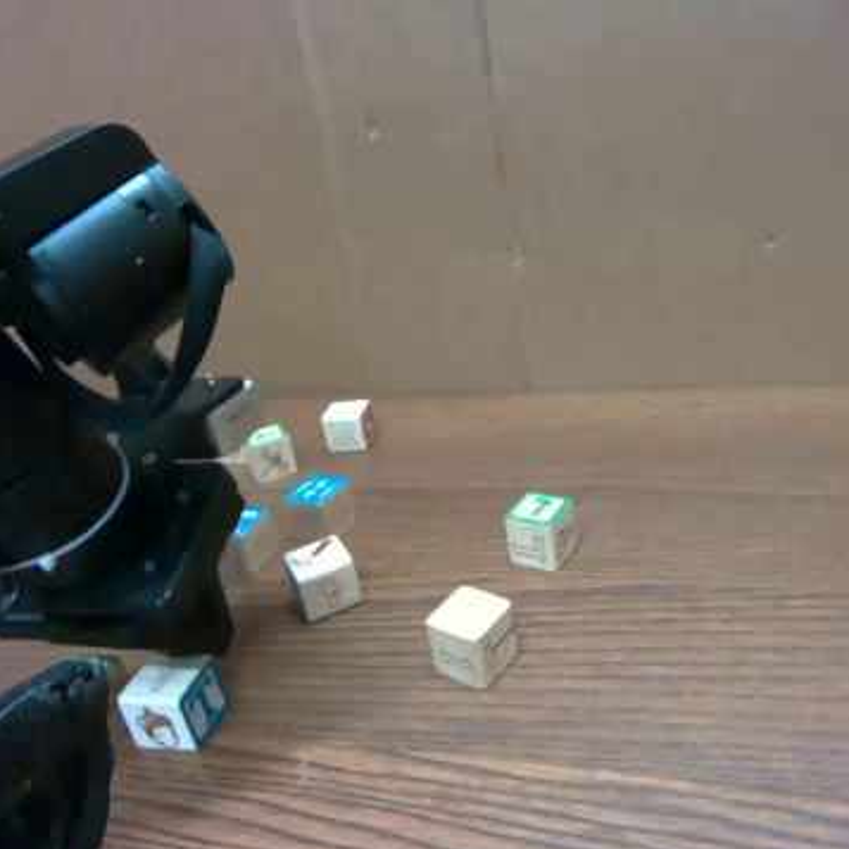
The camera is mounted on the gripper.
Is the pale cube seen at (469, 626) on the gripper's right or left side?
My answer: left.

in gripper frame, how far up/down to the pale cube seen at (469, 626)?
The gripper should go 0.154 m down.

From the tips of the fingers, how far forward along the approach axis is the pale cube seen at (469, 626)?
About 0.205 m.

